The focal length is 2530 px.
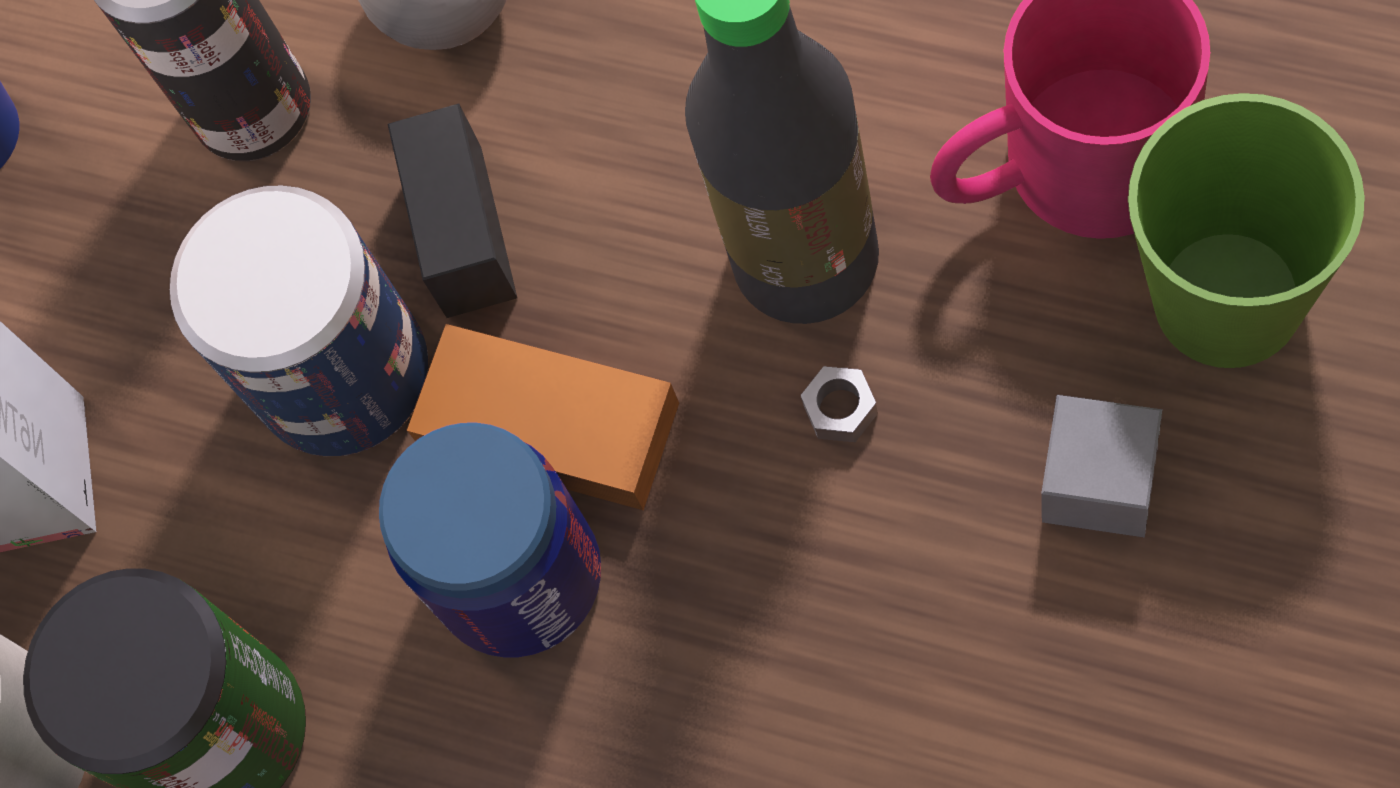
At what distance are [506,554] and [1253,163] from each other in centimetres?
31.6

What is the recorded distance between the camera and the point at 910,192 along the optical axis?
102.7 cm

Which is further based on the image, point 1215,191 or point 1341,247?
point 1215,191

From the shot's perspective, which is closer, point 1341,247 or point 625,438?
point 1341,247

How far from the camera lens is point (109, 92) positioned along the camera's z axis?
3.583 feet

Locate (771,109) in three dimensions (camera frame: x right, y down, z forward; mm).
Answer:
(24, -96, 858)

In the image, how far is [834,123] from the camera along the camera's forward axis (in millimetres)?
880

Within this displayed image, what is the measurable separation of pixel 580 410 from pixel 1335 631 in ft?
0.98

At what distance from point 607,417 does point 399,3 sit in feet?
0.63

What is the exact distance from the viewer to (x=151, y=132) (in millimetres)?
1083

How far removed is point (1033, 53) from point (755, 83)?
0.613ft

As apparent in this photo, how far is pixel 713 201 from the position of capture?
934 mm

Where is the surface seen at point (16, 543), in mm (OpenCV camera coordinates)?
(-276, 60, 1021)

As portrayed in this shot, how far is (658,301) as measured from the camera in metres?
1.03

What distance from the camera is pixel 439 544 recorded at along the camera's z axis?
2.949 feet

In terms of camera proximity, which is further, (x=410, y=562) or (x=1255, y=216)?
(x=1255, y=216)

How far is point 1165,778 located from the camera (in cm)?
93.6
